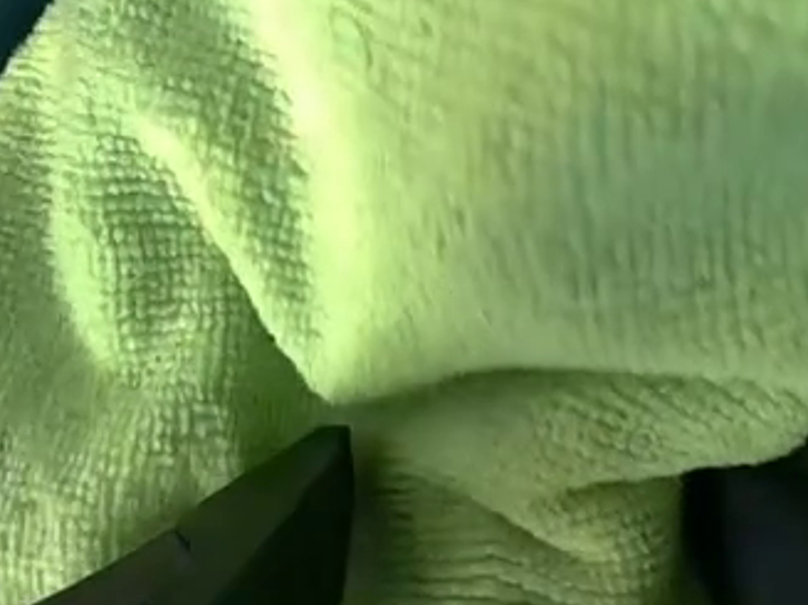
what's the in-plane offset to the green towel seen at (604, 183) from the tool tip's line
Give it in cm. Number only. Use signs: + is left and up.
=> [-0.3, 4.3]
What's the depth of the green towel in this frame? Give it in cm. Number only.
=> 7.3
